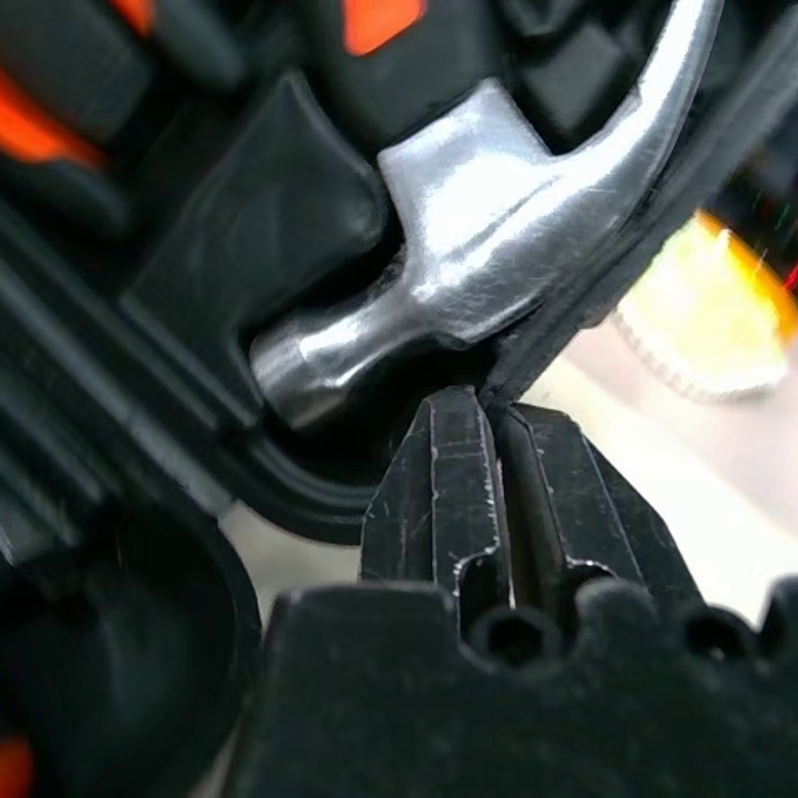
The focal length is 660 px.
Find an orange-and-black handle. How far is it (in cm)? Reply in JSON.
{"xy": [396, 59], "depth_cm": 10.0}
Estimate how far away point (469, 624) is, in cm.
6.5
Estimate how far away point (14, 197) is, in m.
0.11
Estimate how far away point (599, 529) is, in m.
0.07
